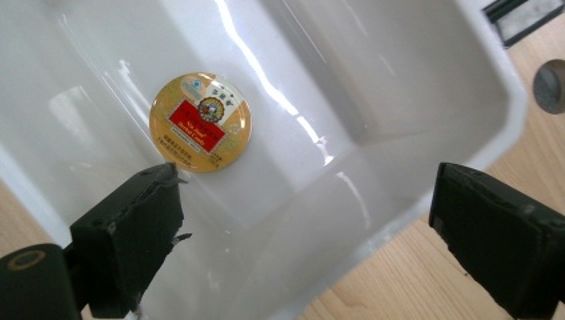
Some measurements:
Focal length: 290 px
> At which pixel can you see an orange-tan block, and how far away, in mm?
orange-tan block not visible
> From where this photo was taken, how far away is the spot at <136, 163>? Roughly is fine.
approx. 218 millimetres
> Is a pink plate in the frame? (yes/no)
no
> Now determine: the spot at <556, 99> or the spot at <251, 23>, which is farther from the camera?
the spot at <556, 99>
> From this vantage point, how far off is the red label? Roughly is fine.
approx. 206 millimetres
